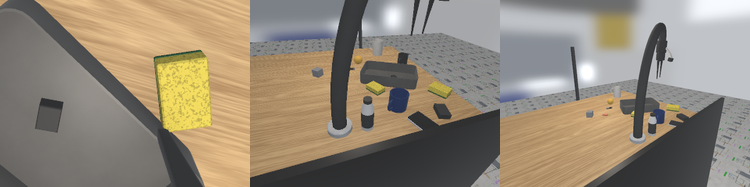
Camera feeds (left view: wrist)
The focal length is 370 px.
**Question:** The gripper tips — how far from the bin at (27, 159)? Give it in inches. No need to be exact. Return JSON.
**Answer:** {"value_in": 14}

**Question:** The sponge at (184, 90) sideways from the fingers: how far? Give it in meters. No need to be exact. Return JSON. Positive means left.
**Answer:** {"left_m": -0.11}

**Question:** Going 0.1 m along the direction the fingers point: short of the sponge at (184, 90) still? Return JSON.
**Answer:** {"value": true}

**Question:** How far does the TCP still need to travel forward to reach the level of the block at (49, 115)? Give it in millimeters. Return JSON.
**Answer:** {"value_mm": 266}

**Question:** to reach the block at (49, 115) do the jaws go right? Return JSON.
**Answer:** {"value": false}

